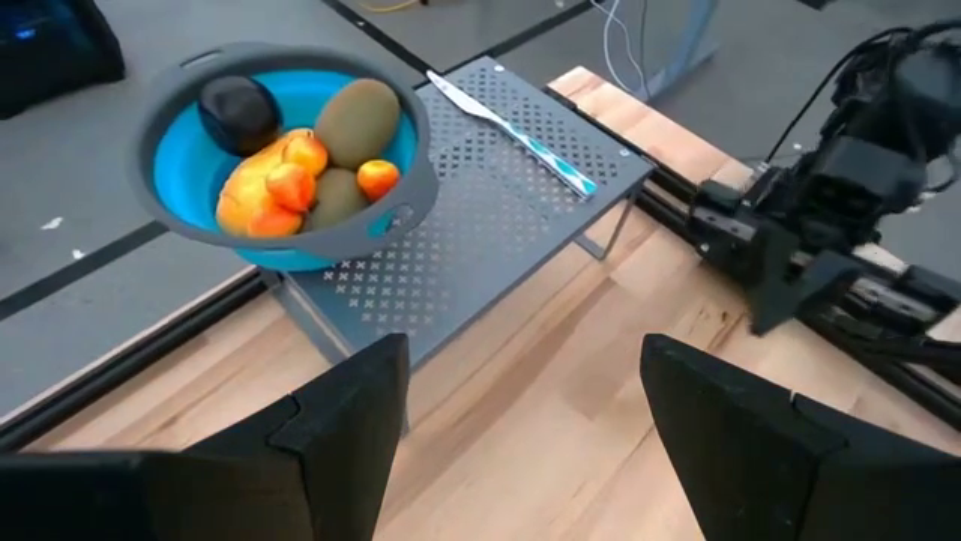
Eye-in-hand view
Depth aside, aligning with the small orange fruit at (379, 173) needs a move of 9cm left and 1cm up.
The approach-axis offset between the TCP and the knife is 35cm.
The range from the camera to the small orange fruit at (379, 173) is 34cm.
With respect to the fingers, the knife is located on the right.
